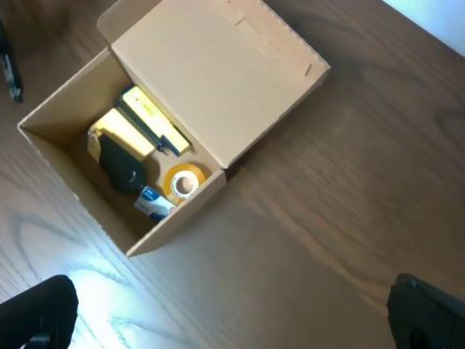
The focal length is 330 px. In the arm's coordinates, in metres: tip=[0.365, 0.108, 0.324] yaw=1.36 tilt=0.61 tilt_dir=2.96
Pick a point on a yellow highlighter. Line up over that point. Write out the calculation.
Yellow highlighter: at (153, 117)
Where the gripper would land: (233, 255)
Offset right in the picture ~ -0.102 m
Offset up in the picture ~ 0.170 m
Picture right, in the arm's axes = (cos(yaw), sin(yaw)) = (cos(1.36), sin(1.36)) = (0.209, 0.978)
Picture up, in the arm's axes = (-sin(yaw), cos(yaw)) = (-0.978, 0.209)
Move = offset right * picture right + offset up * picture up = -0.102 * (0.209, 0.978) + 0.170 * (-0.978, 0.209) = (-0.188, -0.064) m
Target = tip + move = (0.365, 0.108) + (-0.188, -0.064) = (0.177, 0.044) m
Length of the move = sqrt((-0.188)**2 + (-0.064)**2) = 0.199 m
Lined up already (within 0.02 m)? 0.199 >= 0.02, so no
